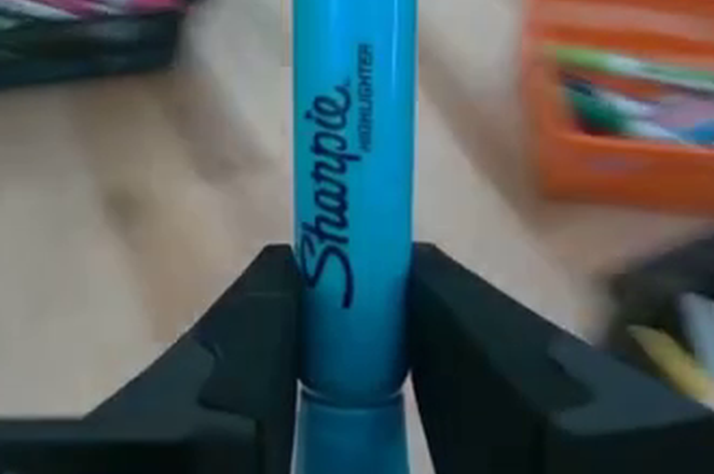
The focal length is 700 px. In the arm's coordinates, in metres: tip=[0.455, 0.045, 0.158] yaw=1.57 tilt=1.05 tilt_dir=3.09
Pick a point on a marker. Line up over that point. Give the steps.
Marker: at (350, 59)
Going straight down, the gripper lands at: (352, 269)
Offset right in the image: about -0.005 m
Offset up in the image: about 0.009 m
Image right, in the arm's axes = (cos(yaw), sin(yaw)) = (cos(1.57), sin(1.57)) = (0.001, 1.000)
Image up, in the arm's axes = (-sin(yaw), cos(yaw)) = (-1.000, 0.001)
Move = offset right * image right + offset up * image up = -0.005 * (0.001, 1.000) + 0.009 * (-1.000, 0.001) = (-0.009, -0.005) m
New position = tip + move = (0.455, 0.045) + (-0.009, -0.005) = (0.446, 0.040) m
Distance to move = sqrt((-0.009)^2 + (-0.005)^2) = 0.010 m
Lined up to begin with (within 0.02 m)? 0.010 < 0.02, so yes
